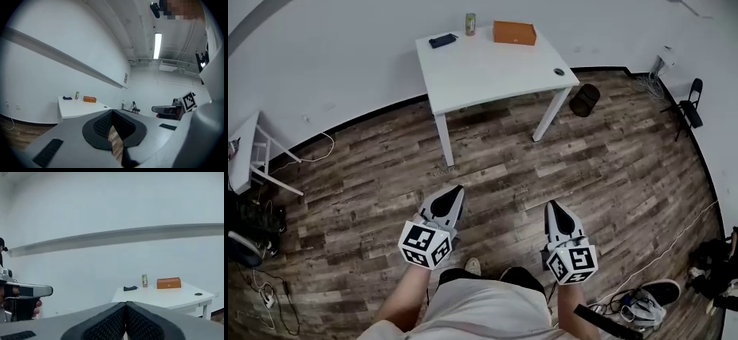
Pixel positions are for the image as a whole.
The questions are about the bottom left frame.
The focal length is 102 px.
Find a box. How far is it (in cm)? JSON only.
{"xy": [169, 282], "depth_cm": 97.5}
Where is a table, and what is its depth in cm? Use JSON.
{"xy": [162, 297], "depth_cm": 77.6}
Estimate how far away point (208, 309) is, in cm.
61.2
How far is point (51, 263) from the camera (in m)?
1.411
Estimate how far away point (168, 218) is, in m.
1.227
